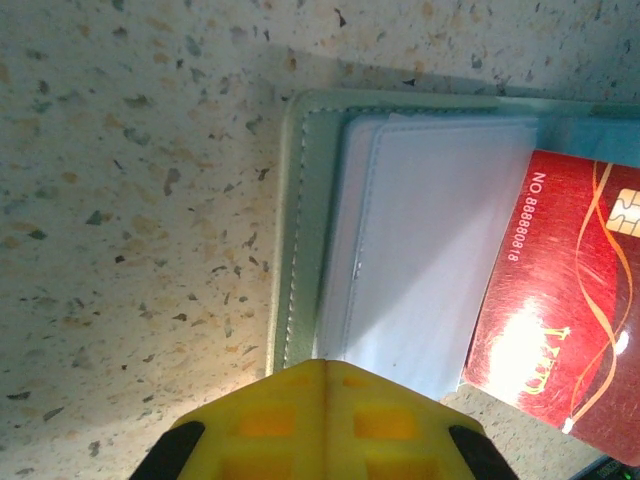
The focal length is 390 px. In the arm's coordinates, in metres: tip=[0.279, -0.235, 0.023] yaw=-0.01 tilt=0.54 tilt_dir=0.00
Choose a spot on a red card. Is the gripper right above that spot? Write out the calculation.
Red card: pixel (560, 300)
Going straight down, the gripper lands at: (301, 351)
Error right in the picture ≈ 0.066 m
Error up in the picture ≈ 0.009 m
Picture right, in the arm's axes = (cos(yaw), sin(yaw)) = (cos(-0.01), sin(-0.01)) = (1.000, -0.010)
Picture up, in the arm's axes = (-sin(yaw), cos(yaw)) = (0.010, 1.000)
Move = error right × picture right + error up × picture up = 0.066 × (1.000, -0.010) + 0.009 × (0.010, 1.000) = (0.066, 0.008) m
Target = tip + move = (0.279, -0.235) + (0.066, 0.008) = (0.345, -0.227) m
Length of the move = √(0.066² + 0.008²) = 0.066 m
Lined up (within 0.02 m)? 0.066 ≥ 0.02, so no
